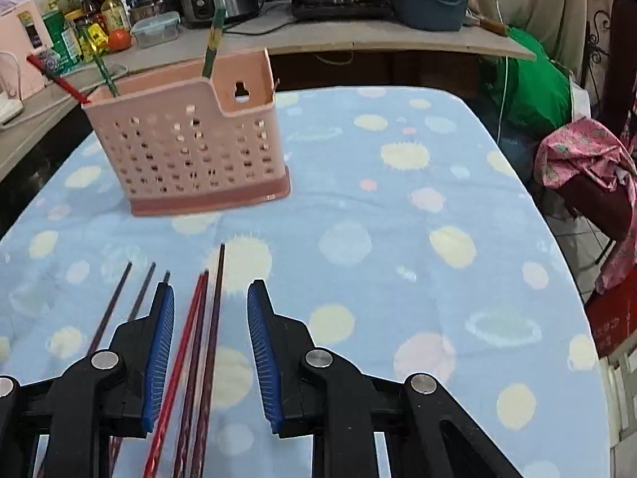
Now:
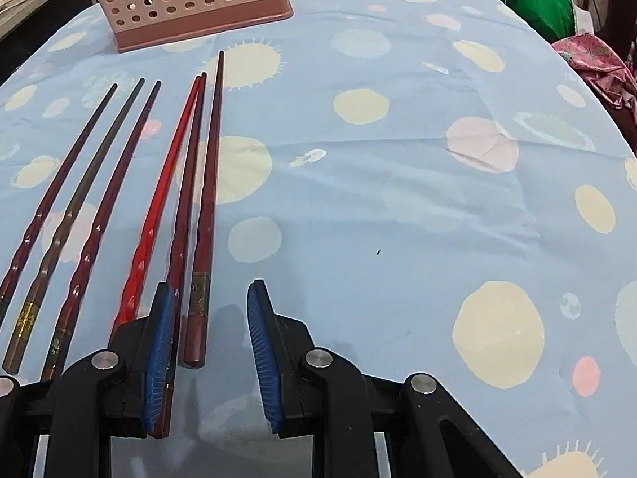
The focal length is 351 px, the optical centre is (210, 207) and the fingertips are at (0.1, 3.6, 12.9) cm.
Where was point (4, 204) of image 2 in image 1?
[41, 367]
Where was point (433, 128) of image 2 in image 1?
[385, 349]
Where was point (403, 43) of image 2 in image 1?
[383, 240]
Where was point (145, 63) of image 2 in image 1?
[156, 240]
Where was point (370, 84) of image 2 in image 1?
[344, 298]
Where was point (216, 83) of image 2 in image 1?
[216, 285]
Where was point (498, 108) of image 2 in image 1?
[452, 317]
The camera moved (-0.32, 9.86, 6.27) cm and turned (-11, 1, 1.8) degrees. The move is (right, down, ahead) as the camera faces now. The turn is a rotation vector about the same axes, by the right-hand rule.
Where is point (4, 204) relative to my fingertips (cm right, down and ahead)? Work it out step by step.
In image 1: (41, 367)
Lens distortion: too large to triangulate
Depth by eye ≈ 22.6 cm
Right of the camera ≈ -15.2 cm
Down from the camera ≈ -0.3 cm
From the fingertips = (right, down, depth) - fingertips = (-15.2, -0.3, 22.6) - (0.1, 3.6, 12.9) = (-15.3, -3.9, 9.7) cm
Is that point where the fingertips would close? no
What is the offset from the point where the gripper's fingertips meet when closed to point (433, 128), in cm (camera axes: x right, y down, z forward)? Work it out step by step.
In image 1: (385, 349)
Lens distortion: too large to triangulate
Depth by eye ≈ 16.5 cm
Right of the camera ≈ 12.6 cm
Down from the camera ≈ -4.5 cm
From the fingertips = (right, down, depth) - fingertips = (12.6, -4.5, 16.5) - (0.1, 3.6, 12.9) = (12.5, -8.1, 3.6) cm
Is that point where the fingertips would close? no
